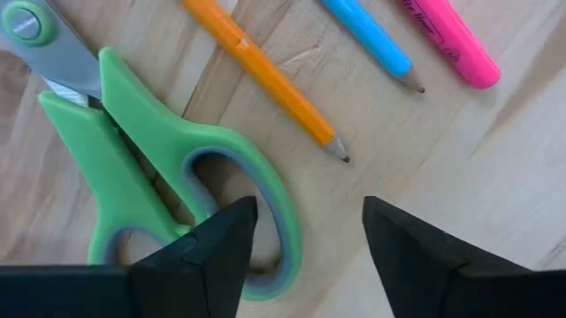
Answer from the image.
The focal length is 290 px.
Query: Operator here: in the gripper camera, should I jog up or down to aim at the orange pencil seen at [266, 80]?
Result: Up.
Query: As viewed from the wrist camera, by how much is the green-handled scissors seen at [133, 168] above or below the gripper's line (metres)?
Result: 0.022 m up.
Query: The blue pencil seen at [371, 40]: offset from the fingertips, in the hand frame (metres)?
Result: 0.017 m to the right, 0.060 m up and 0.001 m back.
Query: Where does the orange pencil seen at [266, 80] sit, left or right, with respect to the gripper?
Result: Left.
